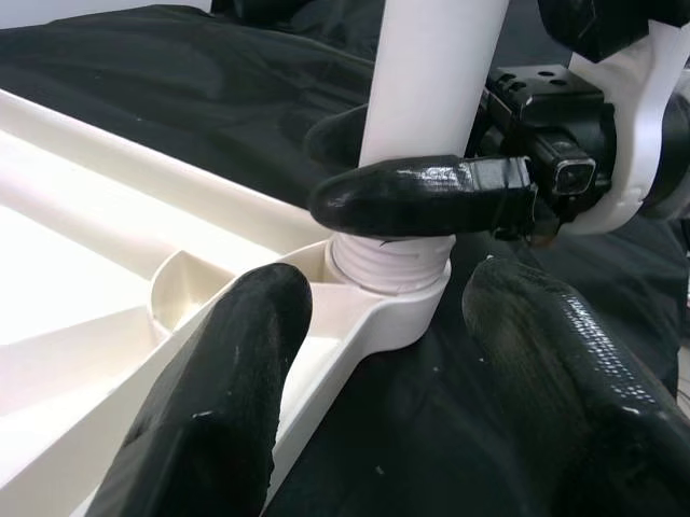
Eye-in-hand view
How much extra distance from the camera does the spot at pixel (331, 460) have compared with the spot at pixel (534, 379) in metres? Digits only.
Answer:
0.096
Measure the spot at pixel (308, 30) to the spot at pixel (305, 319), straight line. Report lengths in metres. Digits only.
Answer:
0.570
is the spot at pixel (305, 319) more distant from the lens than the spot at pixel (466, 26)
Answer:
No
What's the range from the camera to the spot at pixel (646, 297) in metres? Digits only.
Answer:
0.269
